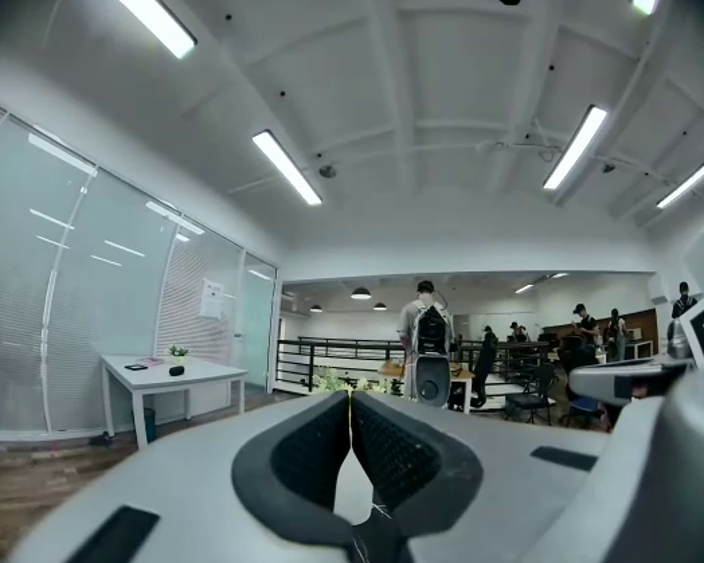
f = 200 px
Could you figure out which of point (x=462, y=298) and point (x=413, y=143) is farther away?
point (x=462, y=298)
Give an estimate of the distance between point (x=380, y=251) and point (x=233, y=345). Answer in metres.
2.88 meters
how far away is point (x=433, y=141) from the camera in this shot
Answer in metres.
2.55 meters
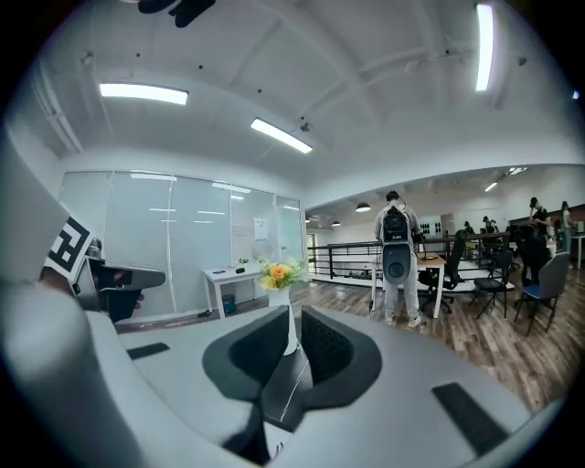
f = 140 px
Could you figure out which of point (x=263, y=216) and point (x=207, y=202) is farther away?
point (x=263, y=216)
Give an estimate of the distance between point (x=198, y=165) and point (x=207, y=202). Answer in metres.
0.78 meters
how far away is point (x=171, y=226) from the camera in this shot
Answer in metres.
1.88 meters
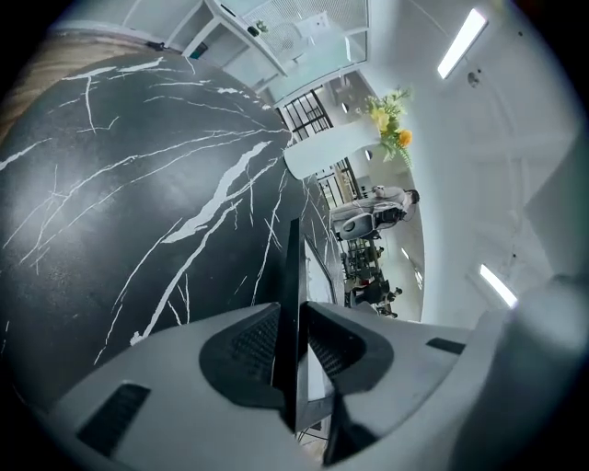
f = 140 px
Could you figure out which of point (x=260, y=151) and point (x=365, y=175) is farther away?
point (x=365, y=175)
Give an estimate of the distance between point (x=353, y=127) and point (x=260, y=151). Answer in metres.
0.22 meters
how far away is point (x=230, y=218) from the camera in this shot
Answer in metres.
0.16 meters
